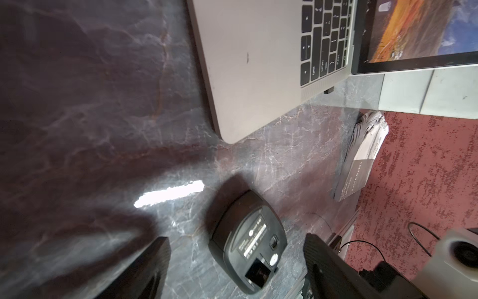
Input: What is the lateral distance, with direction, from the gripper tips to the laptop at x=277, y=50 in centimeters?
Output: Right by 2.9 cm
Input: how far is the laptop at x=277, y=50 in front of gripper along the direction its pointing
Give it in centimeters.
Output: 7.3 cm
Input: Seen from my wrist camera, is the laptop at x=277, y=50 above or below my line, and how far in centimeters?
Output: Up by 9.2 cm
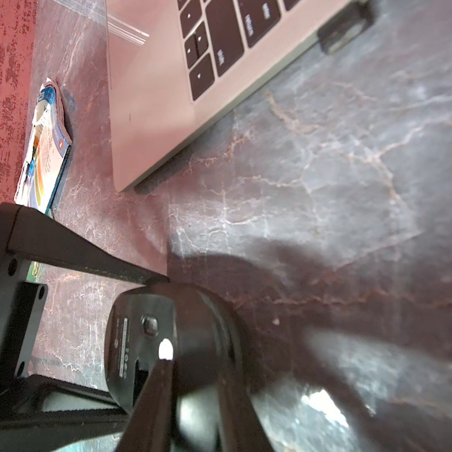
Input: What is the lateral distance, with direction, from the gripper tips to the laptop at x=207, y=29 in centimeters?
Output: Right by 0.7 cm
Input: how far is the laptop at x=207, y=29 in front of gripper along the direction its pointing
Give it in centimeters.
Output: 10.3 cm
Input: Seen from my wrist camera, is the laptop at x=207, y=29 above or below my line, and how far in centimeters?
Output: Up by 10.2 cm
